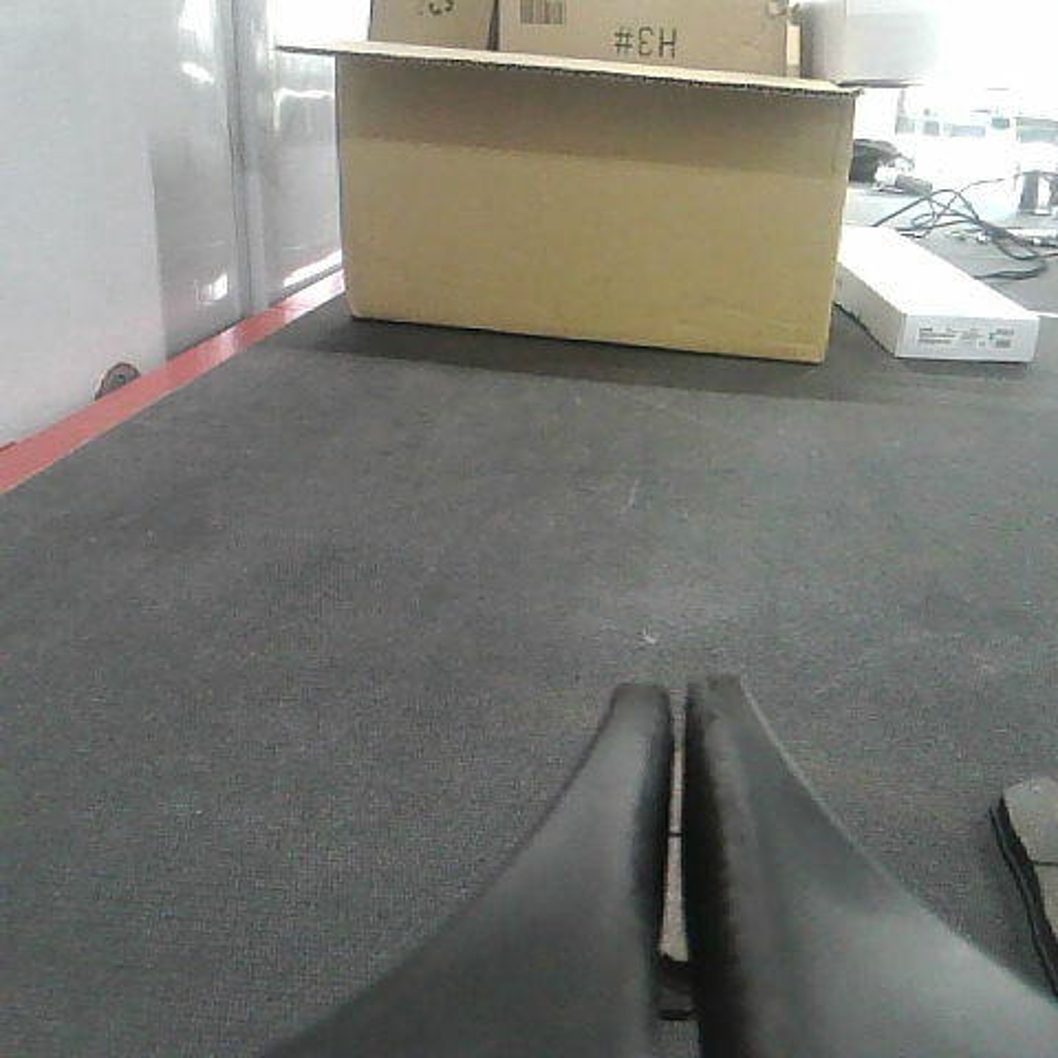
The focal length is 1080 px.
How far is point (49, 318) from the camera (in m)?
0.750
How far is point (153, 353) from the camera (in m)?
0.901
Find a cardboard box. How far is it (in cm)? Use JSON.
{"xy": [591, 203], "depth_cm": 97.5}
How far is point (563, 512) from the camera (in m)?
0.641
